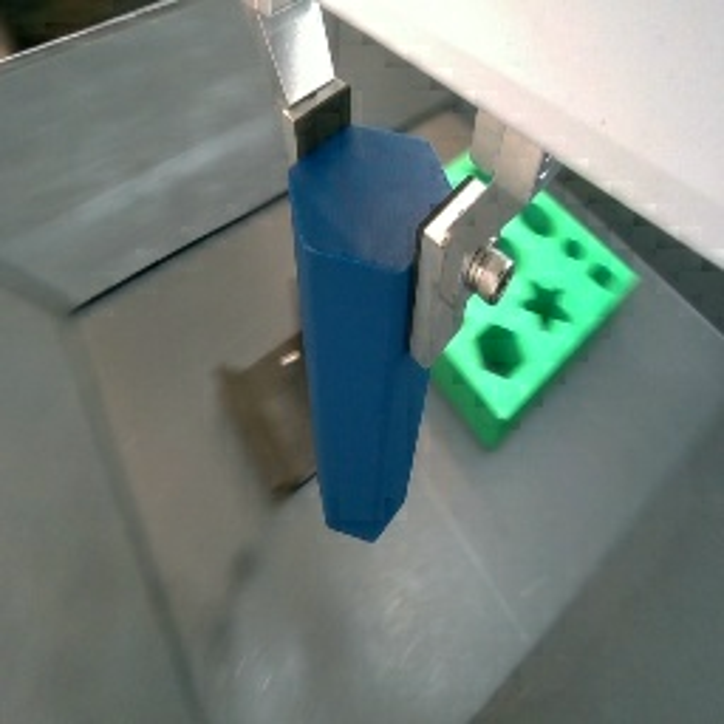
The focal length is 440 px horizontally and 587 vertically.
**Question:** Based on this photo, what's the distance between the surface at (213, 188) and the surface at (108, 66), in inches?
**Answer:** roughly 5.9 in

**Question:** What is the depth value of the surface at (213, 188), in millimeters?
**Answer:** roughly 571 mm

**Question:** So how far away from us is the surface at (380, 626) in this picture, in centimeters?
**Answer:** roughly 38.0 cm

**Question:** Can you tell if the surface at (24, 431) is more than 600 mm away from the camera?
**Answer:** no

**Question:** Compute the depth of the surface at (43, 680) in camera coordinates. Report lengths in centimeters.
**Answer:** roughly 29.3 cm

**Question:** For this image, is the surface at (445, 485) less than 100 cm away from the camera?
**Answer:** yes

